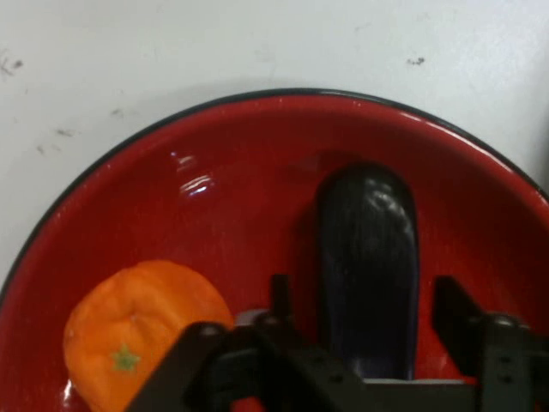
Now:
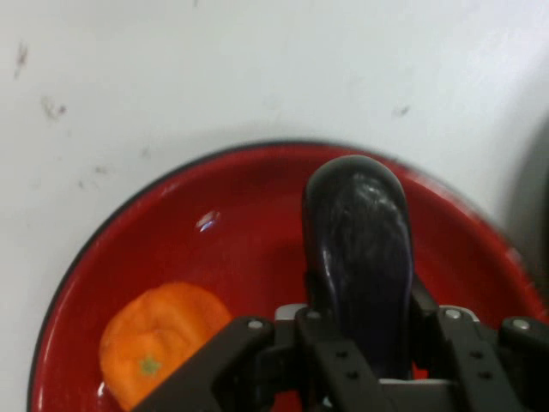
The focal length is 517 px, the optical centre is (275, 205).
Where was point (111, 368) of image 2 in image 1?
[78, 364]
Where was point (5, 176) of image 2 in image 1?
out of view
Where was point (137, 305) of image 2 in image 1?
[109, 287]
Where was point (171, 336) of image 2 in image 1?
[152, 324]
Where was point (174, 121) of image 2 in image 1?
[151, 73]
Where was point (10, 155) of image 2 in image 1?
out of view
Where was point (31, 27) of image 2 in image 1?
out of view
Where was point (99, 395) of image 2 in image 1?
[66, 396]
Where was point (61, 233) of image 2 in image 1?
[17, 206]
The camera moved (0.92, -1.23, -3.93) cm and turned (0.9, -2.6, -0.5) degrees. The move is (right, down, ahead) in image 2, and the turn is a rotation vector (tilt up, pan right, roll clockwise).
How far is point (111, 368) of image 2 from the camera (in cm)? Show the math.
Match in image 1: (78, 364)
Lens distortion: small
With the camera's turn undone = (78, 364) rotated by (-0.9, 2.6, 0.5) degrees = (102, 369)
Parallax in x = 102 − 111 = -9 px, too small to triangulate
Depth by eye ≈ 22.3 cm
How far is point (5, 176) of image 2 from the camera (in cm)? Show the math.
Match in image 1: out of view, so can't triangulate
Depth by eye ≈ 29.3 cm
